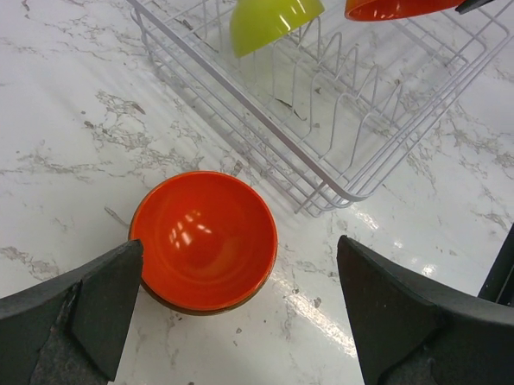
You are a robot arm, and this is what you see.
How far do I shift left or right to line up with the orange bowl at (204, 226)? Tell me briefly.
Should be 31 millimetres left.
I need the approach-axis distance from the fingertips to the orange bowl at (204, 226). Tell me briefly.
Roughly 90 millimetres ahead of the tips.
from the fingertips, is the dish rack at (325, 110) under 600 millimetres away
Write 1 for yes and 0 for no.
1
Give the straight-line distance between the lime green bowl at (261, 19) and the tool tip. Tell me briefly.
Approximately 286 millimetres.
